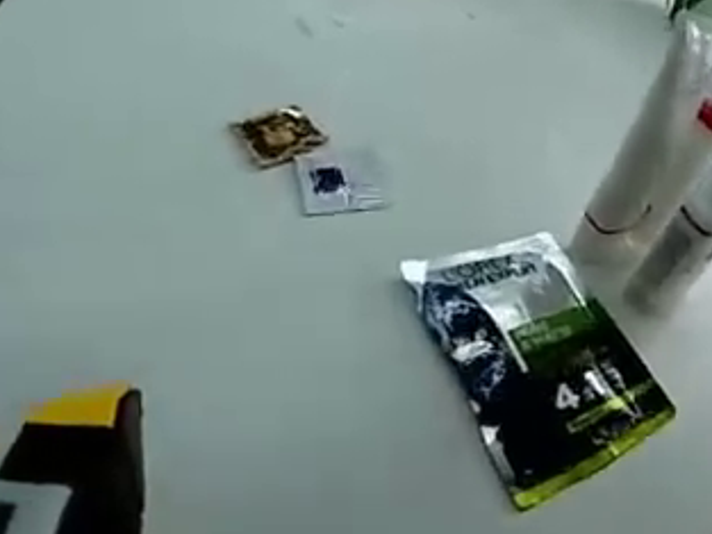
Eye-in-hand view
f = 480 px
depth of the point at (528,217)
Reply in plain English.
The depth of the point at (528,217) is 33.8 centimeters.
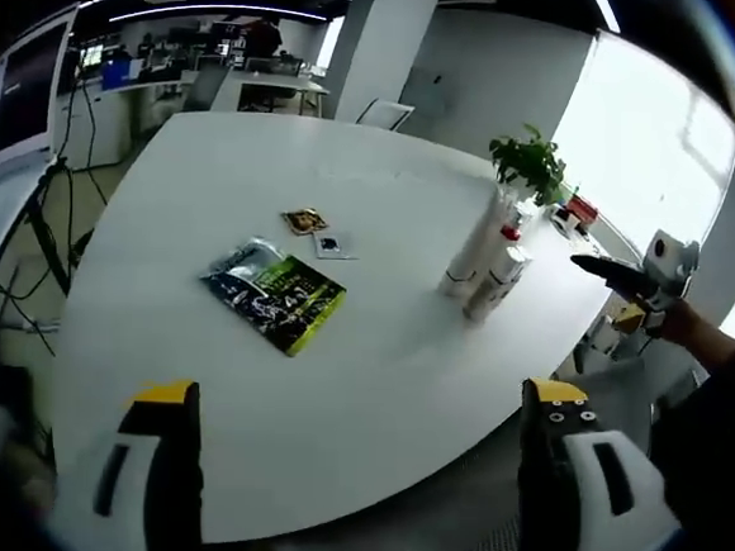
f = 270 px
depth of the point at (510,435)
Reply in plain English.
The depth of the point at (510,435) is 26.3 centimeters.
